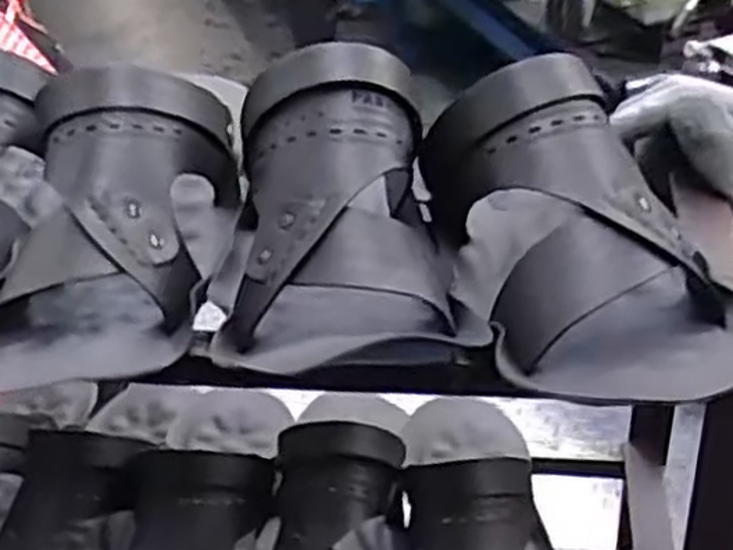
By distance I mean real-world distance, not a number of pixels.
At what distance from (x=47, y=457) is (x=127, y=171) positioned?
272mm

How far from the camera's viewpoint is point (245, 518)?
628mm

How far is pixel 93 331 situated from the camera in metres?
0.428

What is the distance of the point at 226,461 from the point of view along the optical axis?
629mm

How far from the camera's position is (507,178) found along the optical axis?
1.350 ft

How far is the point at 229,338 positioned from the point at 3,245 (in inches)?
5.25

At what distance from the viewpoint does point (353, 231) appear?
0.409 metres

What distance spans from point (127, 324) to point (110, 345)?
0.078 feet

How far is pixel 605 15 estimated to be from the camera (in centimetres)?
208.7

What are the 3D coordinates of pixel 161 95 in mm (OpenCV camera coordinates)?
(-102, -89, 475)

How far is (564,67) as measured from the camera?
1.389 ft

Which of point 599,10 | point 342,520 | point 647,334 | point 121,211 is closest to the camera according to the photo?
point 647,334

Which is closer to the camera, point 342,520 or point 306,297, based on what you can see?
point 306,297

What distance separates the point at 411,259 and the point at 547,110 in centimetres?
8.9

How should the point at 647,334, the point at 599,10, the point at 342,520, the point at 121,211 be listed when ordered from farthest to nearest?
the point at 599,10, the point at 342,520, the point at 121,211, the point at 647,334

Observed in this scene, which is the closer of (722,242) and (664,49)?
(722,242)

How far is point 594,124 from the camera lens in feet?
1.392

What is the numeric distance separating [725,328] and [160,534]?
365 millimetres

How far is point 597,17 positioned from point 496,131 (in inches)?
72.25

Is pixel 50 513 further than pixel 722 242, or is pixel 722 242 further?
pixel 50 513

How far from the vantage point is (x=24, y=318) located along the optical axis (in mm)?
446

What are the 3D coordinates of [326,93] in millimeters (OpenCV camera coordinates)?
(-18, -83, 442)

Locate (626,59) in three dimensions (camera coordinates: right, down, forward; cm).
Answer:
(61.3, -50.8, 226.6)
